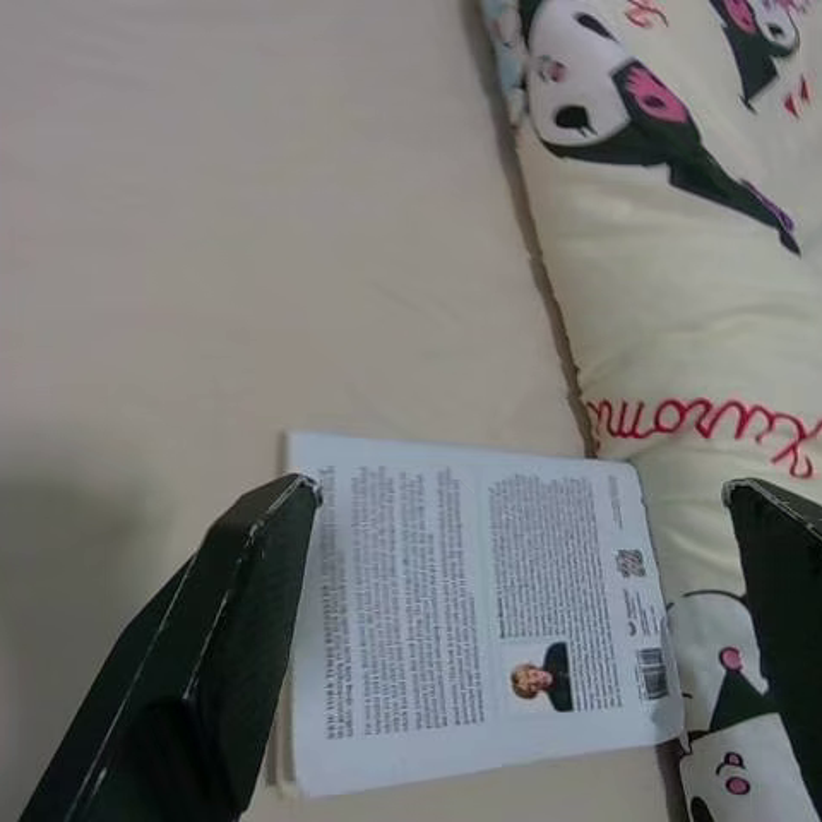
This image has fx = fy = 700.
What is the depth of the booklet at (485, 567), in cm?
32.3
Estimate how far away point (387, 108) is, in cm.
42.3
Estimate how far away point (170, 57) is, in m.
0.357
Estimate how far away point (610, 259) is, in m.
0.400
